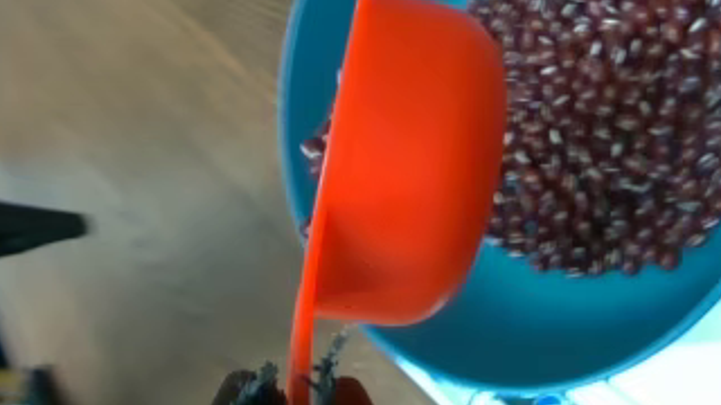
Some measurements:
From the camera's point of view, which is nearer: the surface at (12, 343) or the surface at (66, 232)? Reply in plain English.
Measured from the camera, the closer of the surface at (12, 343) and the surface at (66, 232) is the surface at (66, 232).

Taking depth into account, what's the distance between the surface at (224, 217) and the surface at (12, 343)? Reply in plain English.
The direct distance between the surface at (224, 217) and the surface at (12, 343) works out to 409 mm.

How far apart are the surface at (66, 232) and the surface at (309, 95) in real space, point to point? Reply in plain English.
Measured point to point, the surface at (66, 232) and the surface at (309, 95) are 124 mm apart.

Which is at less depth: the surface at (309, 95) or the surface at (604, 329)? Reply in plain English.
In this photo, of the surface at (309, 95) and the surface at (604, 329), the one closer to the camera is the surface at (604, 329).

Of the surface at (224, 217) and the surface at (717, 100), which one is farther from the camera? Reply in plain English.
In this photo, of the surface at (717, 100) and the surface at (224, 217), the more distant one is the surface at (224, 217).

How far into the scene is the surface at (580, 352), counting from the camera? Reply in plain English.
The depth of the surface at (580, 352) is 200 mm.

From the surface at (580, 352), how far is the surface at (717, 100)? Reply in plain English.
Straight-line distance, the surface at (580, 352) to the surface at (717, 100): 79 mm.

